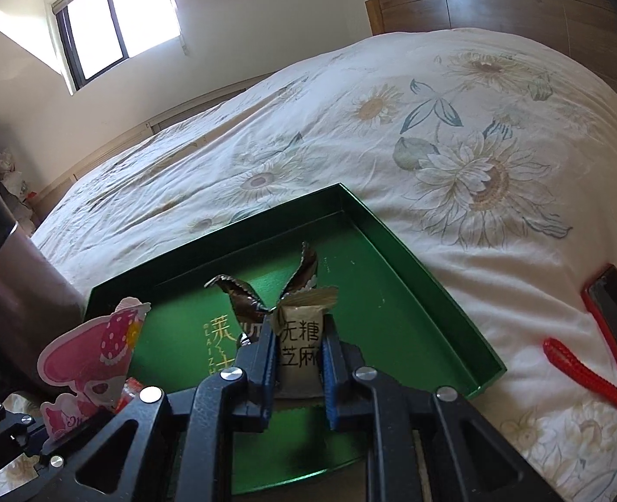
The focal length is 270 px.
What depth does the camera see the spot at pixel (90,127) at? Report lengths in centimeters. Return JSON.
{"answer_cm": 133}

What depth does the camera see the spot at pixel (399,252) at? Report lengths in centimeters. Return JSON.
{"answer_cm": 19}

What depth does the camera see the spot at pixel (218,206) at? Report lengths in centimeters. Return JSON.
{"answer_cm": 35}

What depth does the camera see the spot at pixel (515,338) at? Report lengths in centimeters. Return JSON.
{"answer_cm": 13}

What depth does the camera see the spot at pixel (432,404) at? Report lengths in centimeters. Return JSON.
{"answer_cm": 7}

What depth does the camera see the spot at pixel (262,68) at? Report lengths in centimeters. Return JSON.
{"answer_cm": 155}

